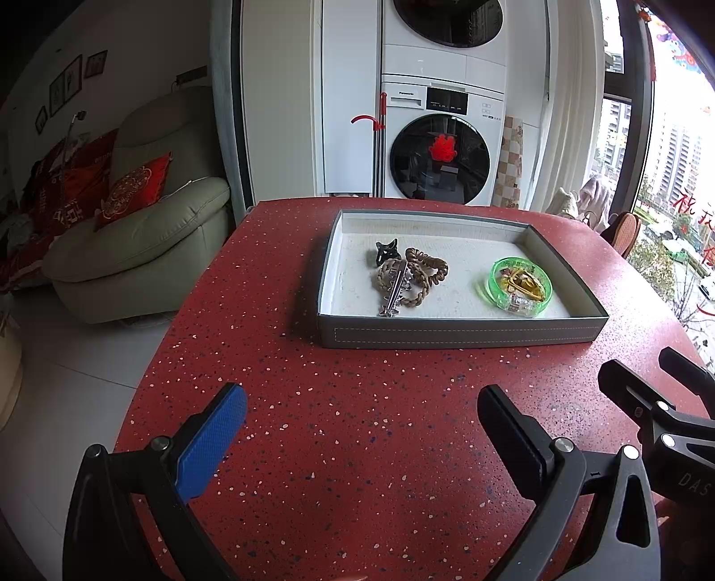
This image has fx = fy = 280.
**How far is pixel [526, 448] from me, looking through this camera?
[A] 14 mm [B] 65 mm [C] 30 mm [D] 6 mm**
B

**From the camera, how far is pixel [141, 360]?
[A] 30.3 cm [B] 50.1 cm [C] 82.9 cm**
C

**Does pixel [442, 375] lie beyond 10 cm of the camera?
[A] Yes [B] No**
A

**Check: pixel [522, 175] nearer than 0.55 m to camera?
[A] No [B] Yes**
A

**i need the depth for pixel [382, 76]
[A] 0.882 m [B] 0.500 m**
A

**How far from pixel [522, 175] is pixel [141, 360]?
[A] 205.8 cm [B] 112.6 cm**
A

